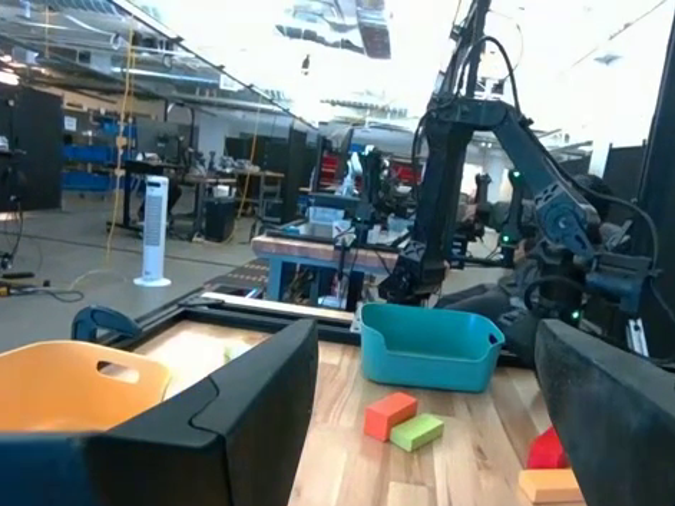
Where along the depth axis is the green block at (420,430), counting from the camera? A rough figure will do. Reply in plain English.
=> Close to 50 centimeters.
Between the teal bin at (433,363) and the red block at (548,457), how far is it? A rough figure will do. Reply in plain English.
=> ~19 centimeters
Give me the width of the teal bin at (433,363), please. A rough figure will do. Reply in plain English.
=> My estimate is 18 centimeters.
